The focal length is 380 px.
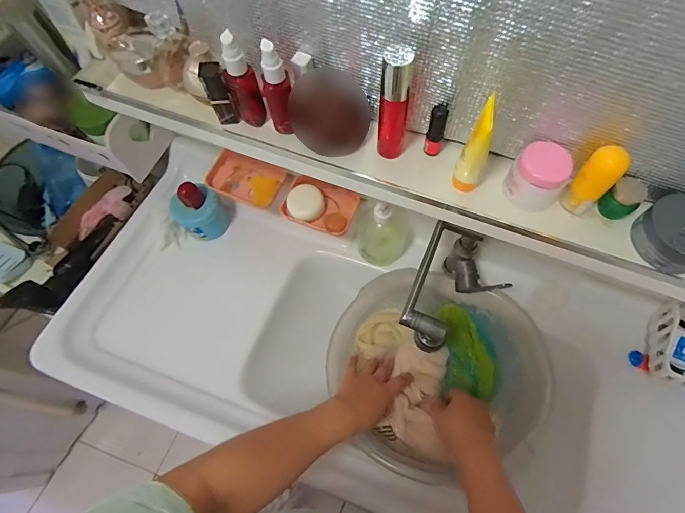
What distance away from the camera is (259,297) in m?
0.726

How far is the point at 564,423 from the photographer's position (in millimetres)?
596

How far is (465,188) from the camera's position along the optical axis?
45.7 centimetres

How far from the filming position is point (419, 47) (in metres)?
0.383

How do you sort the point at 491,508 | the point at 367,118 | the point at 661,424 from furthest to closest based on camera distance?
the point at 661,424
the point at 367,118
the point at 491,508

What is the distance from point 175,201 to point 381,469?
0.569 m

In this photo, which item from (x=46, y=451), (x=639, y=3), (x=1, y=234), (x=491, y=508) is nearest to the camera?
(x=639, y=3)

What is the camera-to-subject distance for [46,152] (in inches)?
34.66

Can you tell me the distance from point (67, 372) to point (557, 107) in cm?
78.5

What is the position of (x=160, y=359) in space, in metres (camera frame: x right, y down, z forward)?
(-0.305, 0.175, 0.680)

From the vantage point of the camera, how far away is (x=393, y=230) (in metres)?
0.705

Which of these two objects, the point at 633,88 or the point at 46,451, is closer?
the point at 633,88

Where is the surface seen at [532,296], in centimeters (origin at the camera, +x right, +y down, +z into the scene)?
(34.5, 7.2, 66.9)

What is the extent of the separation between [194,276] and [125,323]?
13.4 centimetres

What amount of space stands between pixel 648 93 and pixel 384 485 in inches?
21.82

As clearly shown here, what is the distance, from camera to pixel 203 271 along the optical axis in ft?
2.456

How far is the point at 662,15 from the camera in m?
0.278

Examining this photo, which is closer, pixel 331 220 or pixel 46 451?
pixel 331 220

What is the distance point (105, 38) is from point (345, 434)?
1.960ft

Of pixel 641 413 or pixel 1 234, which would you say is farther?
pixel 1 234

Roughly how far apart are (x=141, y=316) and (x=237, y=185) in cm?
28.4

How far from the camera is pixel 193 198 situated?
69.7 cm

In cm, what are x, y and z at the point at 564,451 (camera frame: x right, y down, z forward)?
(35.4, 31.1, 58.2)
